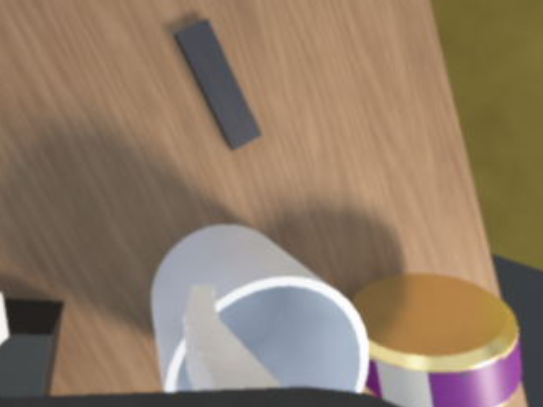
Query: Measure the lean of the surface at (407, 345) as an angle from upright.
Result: Around 0°.
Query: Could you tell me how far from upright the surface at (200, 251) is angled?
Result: Around 0°.
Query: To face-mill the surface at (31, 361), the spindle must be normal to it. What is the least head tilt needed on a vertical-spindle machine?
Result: Around 0°.
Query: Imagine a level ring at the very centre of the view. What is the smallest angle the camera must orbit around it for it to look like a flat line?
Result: Around 66°.
